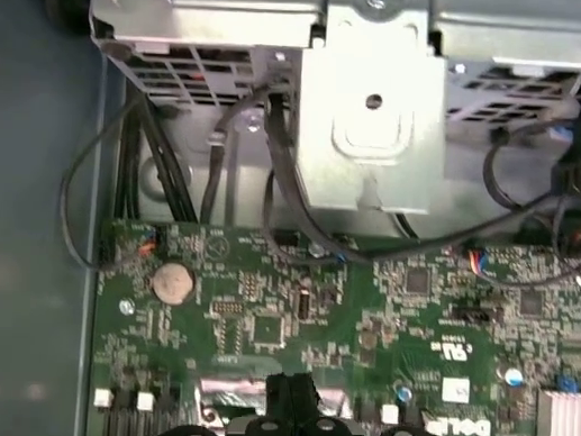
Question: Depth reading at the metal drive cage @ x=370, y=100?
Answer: around 0.148 m

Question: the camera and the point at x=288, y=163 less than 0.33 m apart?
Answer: yes

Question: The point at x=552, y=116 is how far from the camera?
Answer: around 0.213 m

